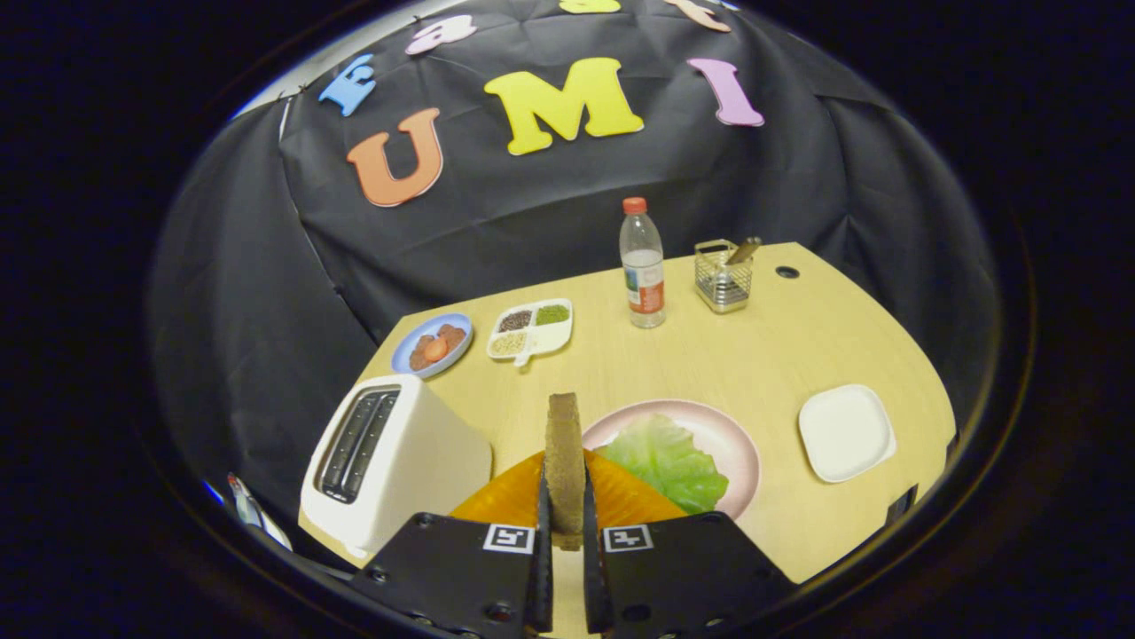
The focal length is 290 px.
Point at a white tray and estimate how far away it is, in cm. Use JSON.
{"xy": [545, 338], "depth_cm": 49.8}
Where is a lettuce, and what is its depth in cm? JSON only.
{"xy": [692, 491], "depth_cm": 18.8}
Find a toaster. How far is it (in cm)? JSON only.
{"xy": [400, 464], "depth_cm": 16.2}
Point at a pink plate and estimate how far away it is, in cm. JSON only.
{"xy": [723, 440], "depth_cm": 25.8}
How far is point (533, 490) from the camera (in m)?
0.097
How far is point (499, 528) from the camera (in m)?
0.062
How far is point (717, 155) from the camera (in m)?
0.578
